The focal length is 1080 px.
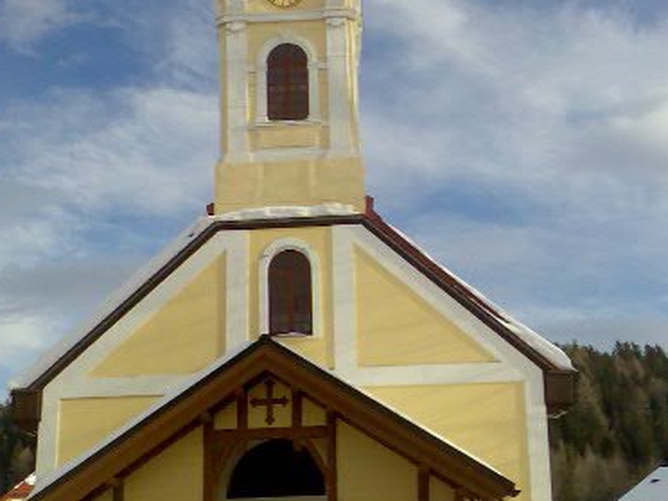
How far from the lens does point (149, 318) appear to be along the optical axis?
61.2 feet

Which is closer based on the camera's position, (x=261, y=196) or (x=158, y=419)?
(x=158, y=419)

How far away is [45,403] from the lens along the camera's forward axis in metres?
18.3

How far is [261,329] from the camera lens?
1863 centimetres

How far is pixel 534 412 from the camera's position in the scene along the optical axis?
17.6m

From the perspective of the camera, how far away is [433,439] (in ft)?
49.1

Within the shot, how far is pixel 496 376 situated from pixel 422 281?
2.00 meters

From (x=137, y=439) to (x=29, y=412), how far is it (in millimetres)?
4367

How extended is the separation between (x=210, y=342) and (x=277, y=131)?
4303 mm

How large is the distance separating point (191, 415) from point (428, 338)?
4.64 m

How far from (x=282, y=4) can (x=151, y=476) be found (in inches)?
378

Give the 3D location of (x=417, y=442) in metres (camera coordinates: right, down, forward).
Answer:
(1.14, 2.63, 14.95)

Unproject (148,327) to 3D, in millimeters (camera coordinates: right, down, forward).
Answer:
(-3205, 1330, 18613)

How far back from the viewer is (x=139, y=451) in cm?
1518

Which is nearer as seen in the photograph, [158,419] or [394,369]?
[158,419]

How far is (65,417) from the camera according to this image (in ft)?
59.8

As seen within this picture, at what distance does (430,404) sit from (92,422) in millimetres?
5659

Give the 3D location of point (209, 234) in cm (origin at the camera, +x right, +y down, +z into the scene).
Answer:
(-221, -29, 1913)

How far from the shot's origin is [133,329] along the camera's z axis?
18.6 metres

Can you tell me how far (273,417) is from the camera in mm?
16053

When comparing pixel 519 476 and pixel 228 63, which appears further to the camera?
pixel 228 63
